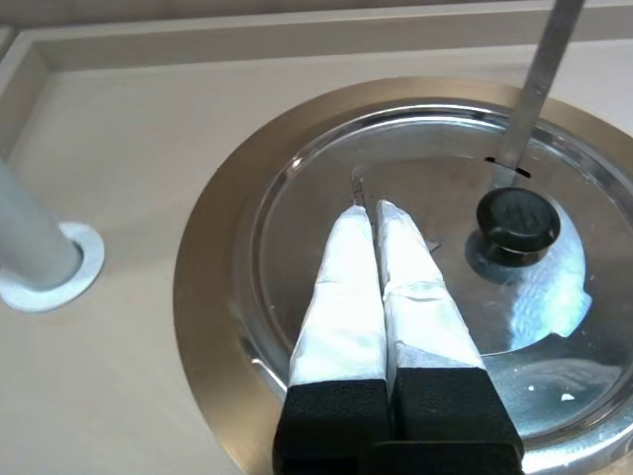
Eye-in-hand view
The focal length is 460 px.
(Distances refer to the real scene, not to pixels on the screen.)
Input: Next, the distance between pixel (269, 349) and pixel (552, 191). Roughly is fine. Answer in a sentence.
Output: The distance separating pixel (269, 349) and pixel (552, 191) is roughly 20 centimeters.
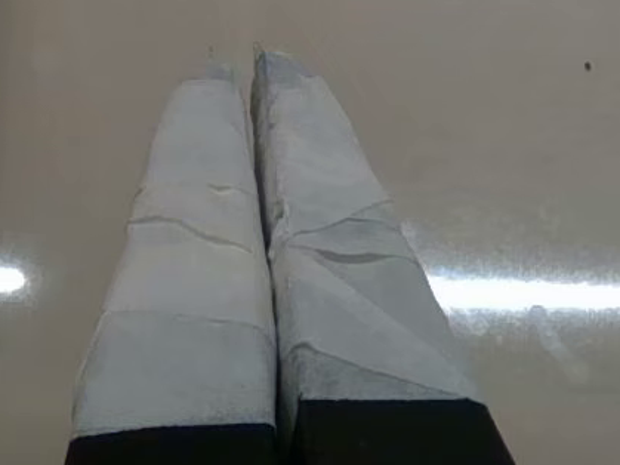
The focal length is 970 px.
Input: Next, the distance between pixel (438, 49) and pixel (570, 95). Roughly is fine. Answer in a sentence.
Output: The distance separating pixel (438, 49) and pixel (570, 95) is roughly 3 centimeters.
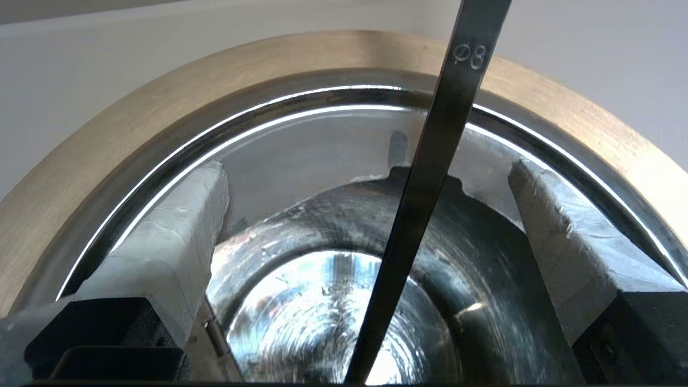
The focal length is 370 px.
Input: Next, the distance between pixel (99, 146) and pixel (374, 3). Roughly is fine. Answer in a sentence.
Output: The distance separating pixel (99, 146) and pixel (374, 3) is roughly 17 centimeters.
